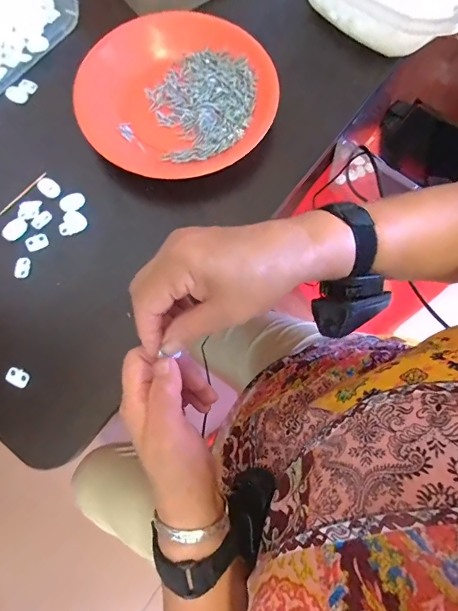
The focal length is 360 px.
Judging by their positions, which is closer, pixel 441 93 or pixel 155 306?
pixel 155 306

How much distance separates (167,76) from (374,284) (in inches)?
12.08

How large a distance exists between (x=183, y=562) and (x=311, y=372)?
8.12 inches

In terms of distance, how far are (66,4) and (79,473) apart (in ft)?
2.07

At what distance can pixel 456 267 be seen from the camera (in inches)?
11.89

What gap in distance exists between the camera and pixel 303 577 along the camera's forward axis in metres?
0.20

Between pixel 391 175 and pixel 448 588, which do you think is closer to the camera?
pixel 448 588

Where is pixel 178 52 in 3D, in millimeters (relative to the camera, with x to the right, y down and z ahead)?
(-54, -272, 388)

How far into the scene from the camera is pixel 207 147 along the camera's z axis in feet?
1.17

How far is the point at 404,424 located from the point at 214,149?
0.948 ft

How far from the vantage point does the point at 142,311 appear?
0.757 feet

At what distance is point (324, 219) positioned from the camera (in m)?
0.25

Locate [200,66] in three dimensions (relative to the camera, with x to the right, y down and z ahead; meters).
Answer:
(-0.030, -0.252, 0.381)

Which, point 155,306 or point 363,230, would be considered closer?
point 155,306

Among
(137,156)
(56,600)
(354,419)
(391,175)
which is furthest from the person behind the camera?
(56,600)

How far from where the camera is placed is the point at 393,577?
0.584 feet

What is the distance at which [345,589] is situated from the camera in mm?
187

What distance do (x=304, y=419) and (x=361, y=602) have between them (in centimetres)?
13.3

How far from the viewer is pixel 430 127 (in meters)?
0.65

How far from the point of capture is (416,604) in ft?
0.54

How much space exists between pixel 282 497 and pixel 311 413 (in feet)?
0.22

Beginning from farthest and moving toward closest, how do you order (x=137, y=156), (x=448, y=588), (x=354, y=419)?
(x=137, y=156)
(x=354, y=419)
(x=448, y=588)

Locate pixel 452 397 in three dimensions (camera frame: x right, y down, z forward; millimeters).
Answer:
(129, 53, 209)
